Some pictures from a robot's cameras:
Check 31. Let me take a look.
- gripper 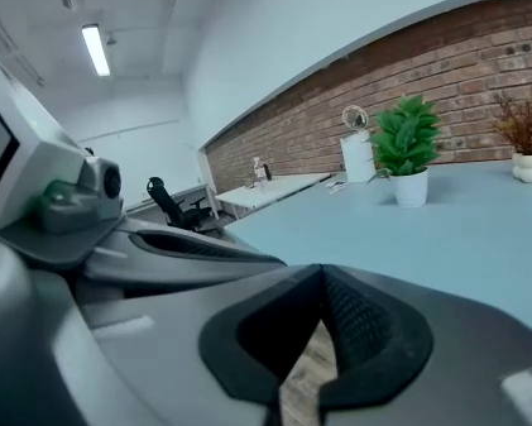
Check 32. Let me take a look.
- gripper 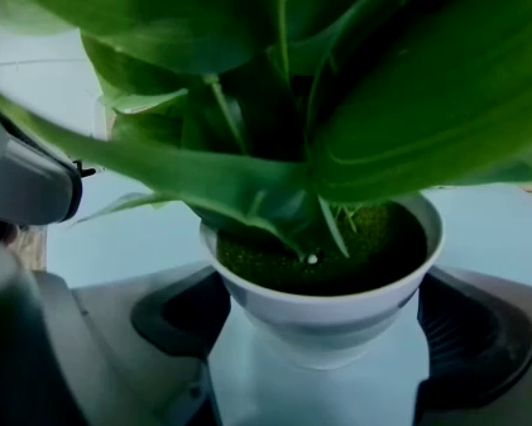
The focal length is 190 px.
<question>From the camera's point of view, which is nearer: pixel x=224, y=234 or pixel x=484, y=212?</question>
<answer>pixel x=224, y=234</answer>
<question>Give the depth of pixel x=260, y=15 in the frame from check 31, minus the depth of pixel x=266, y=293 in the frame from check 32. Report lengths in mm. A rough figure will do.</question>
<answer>900 millimetres</answer>
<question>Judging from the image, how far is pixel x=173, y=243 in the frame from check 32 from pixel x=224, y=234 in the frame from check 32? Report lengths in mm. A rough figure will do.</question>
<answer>roughly 154 millimetres</answer>
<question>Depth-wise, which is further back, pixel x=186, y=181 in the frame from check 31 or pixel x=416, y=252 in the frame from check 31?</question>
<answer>pixel x=186, y=181 in the frame from check 31</answer>
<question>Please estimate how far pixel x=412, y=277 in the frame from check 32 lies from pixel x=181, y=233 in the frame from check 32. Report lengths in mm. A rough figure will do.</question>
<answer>roughly 253 millimetres</answer>
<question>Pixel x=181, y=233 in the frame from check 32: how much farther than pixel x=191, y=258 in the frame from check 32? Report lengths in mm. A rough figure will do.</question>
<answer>roughly 43 millimetres</answer>
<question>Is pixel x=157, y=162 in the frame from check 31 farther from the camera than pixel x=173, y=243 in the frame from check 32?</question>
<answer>yes</answer>
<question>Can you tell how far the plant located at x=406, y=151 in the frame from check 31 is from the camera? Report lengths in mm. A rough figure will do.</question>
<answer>roughly 334 millimetres</answer>
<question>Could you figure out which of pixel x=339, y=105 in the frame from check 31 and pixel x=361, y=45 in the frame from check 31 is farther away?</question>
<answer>pixel x=339, y=105 in the frame from check 31</answer>
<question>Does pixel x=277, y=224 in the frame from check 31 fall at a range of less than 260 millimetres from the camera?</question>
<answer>no</answer>
